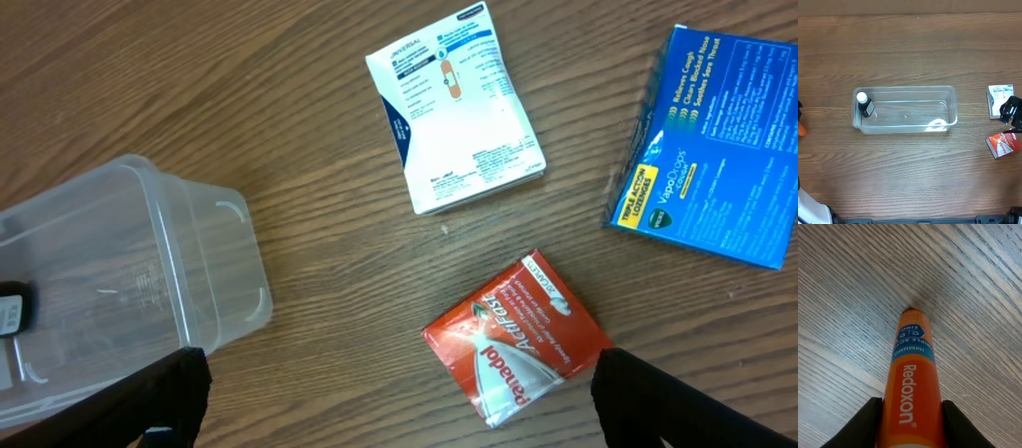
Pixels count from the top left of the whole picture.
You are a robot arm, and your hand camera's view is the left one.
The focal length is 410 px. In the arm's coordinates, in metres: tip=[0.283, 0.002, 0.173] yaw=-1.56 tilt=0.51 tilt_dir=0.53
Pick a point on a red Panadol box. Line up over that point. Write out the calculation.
Red Panadol box: at (518, 336)
Where the gripper would land: (469, 276)
Offset right in the image ~ 0.031 m
Offset up in the image ~ -0.030 m
Image right, in the arm's axes = (cos(yaw), sin(yaw)) = (cos(-1.56), sin(-1.56)) = (0.011, -1.000)
Image up, in the arm's axes = (-sin(yaw), cos(yaw)) = (1.000, 0.011)
Move = offset right * image right + offset up * image up = 0.031 * (0.011, -1.000) + (-0.030) * (1.000, 0.011) = (-0.030, -0.031) m
Target = tip + move = (0.283, 0.002) + (-0.030, -0.031) = (0.253, -0.029) m
Length of the move = sqrt((-0.030)**2 + (-0.031)**2) = 0.043 m
Lined up already (within 0.02 m)? 0.043 >= 0.02, so no
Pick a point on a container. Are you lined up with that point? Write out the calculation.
Container: at (219, 269)
Where the gripper would land: (469, 276)
Offset right in the image ~ -0.148 m
Offset up in the image ~ 0.007 m
Image right, in the arm's axes = (cos(yaw), sin(yaw)) = (cos(-1.56), sin(-1.56)) = (0.011, -1.000)
Image up, in the arm's axes = (-sin(yaw), cos(yaw)) = (1.000, 0.011)
Move = offset right * image right + offset up * image up = -0.148 * (0.011, -1.000) + 0.007 * (1.000, 0.011) = (0.005, 0.148) m
Target = tip + move = (0.283, 0.002) + (0.005, 0.148) = (0.288, 0.150) m
Length of the move = sqrt(0.005**2 + 0.148**2) = 0.148 m
Lined up (within 0.02 m)? 0.148 >= 0.02, so no
